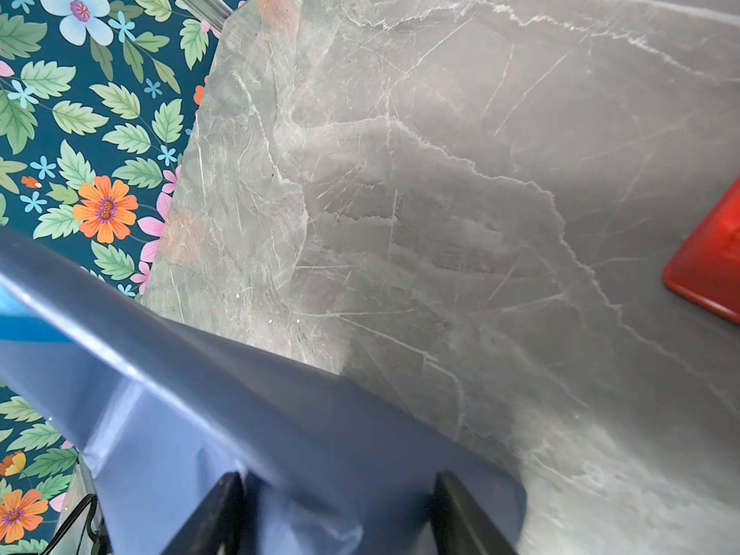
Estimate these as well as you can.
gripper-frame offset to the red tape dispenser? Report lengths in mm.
right by 113, up by 51, forward by 25

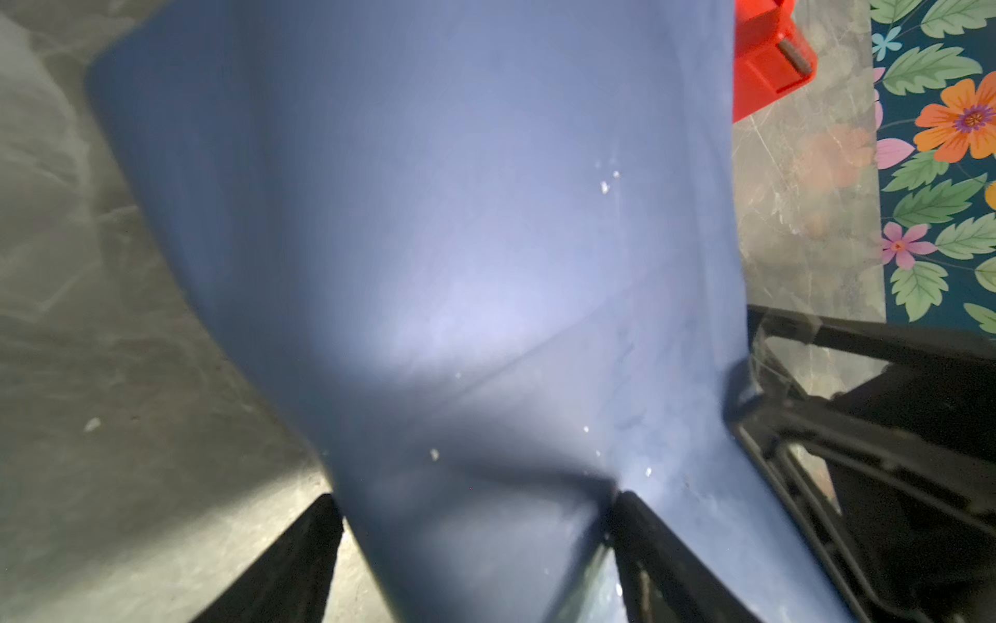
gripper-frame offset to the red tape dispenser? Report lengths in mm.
right by 140, up by 117, forward by 133

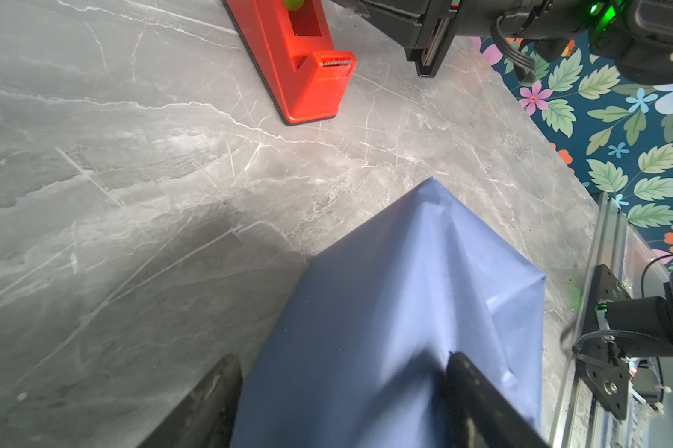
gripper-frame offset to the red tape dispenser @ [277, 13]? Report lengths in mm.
left by 52, up by 115, forward by 217

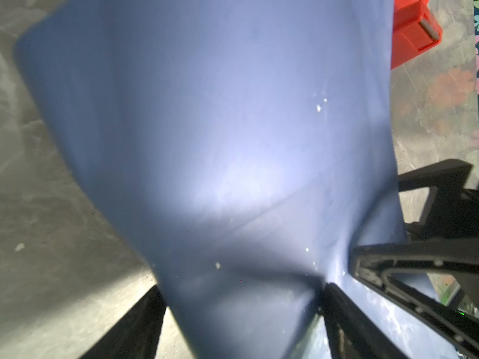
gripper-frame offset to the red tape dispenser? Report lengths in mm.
right by 142, up by 116, forward by 133

